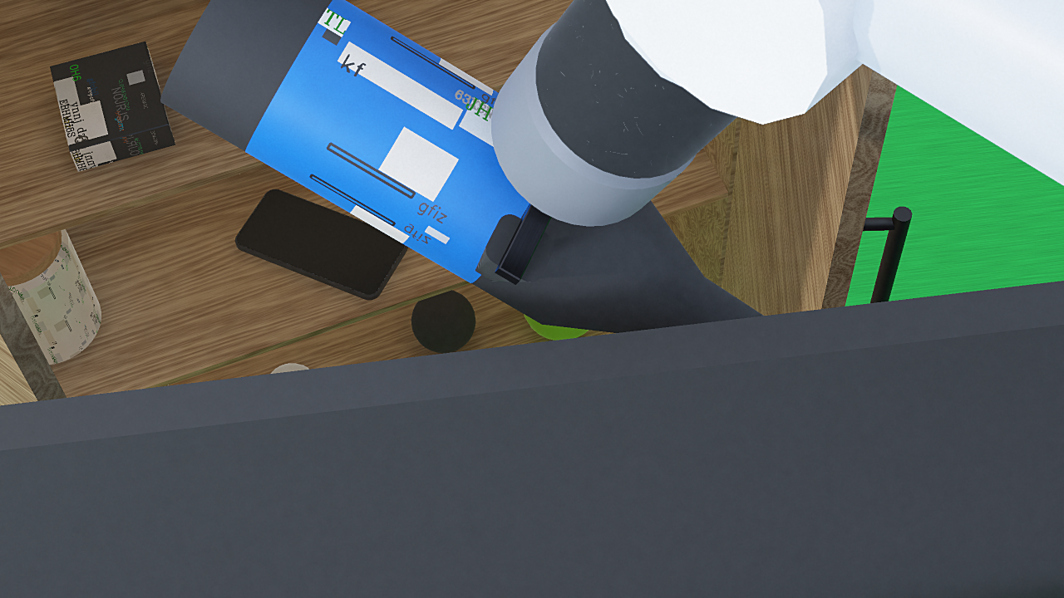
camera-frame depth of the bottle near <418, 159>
I'd say 68.0 centimetres.

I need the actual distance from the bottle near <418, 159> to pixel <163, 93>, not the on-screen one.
About 10.8 centimetres.

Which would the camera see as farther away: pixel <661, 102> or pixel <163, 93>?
Pixel <163, 93>, by depth.

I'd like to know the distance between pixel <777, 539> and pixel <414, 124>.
roughly 27.6 centimetres

